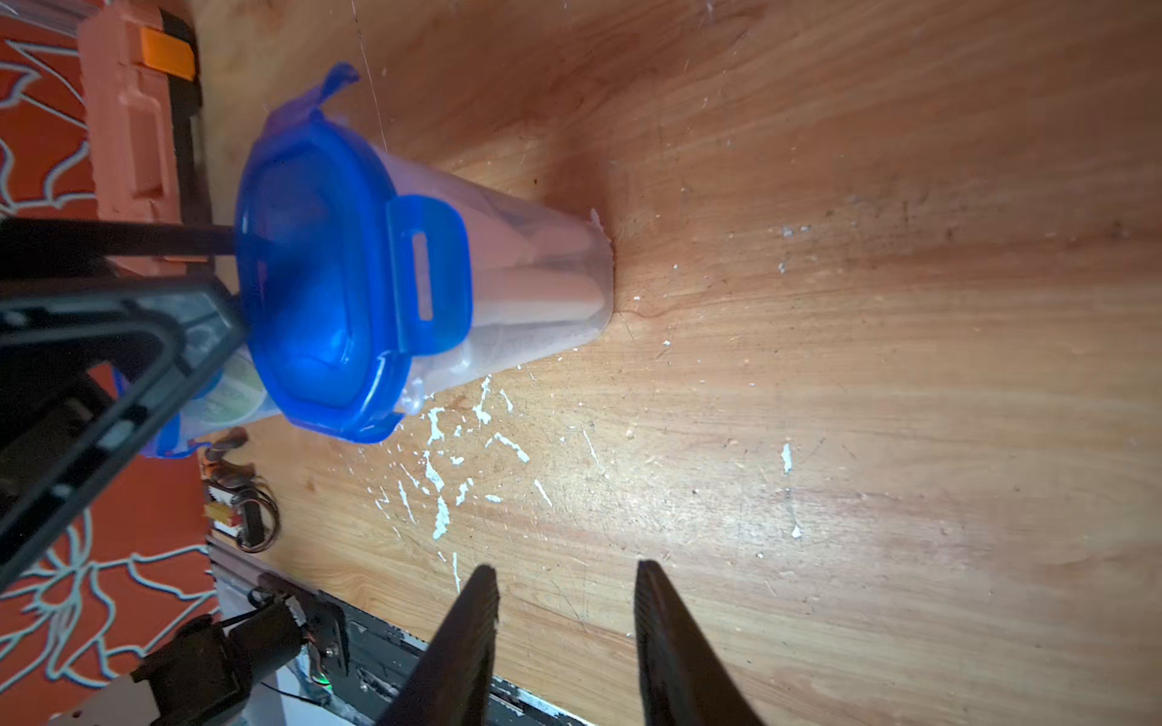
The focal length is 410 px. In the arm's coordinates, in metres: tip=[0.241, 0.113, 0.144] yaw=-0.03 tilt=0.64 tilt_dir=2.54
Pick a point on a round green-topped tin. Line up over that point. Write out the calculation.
Round green-topped tin: pixel (236, 392)
Where the gripper would land: (709, 431)
Offset right in the picture ≈ -0.241 m
Offset up in the picture ≈ 0.009 m
Picture right, in the arm's axes = (cos(yaw), sin(yaw)) = (cos(-0.03), sin(-0.03)) = (1.000, -0.030)
Picture up, in the arm's axes = (-sin(yaw), cos(yaw)) = (0.030, 1.000)
Move = offset right × picture right + offset up × picture up = -0.241 × (1.000, -0.030) + 0.009 × (0.030, 1.000) = (-0.241, 0.016) m
New position = tip + move = (0.241, 0.113) + (-0.241, 0.016) = (0.000, 0.129) m
Length of the move = √((-0.241)² + 0.016²) = 0.242 m
Lined up before moving (within 0.02 m)? 0.242 ≥ 0.02, so no
